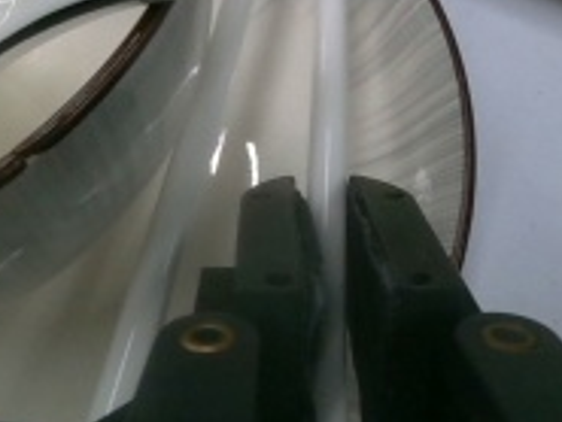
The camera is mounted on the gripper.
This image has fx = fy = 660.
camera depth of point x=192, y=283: 13.5 centimeters.
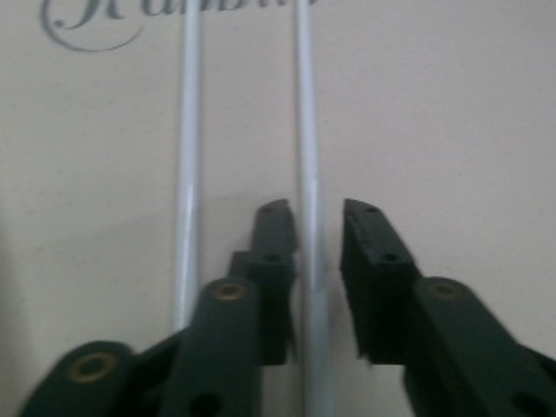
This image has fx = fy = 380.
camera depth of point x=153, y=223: 10.6 centimeters.
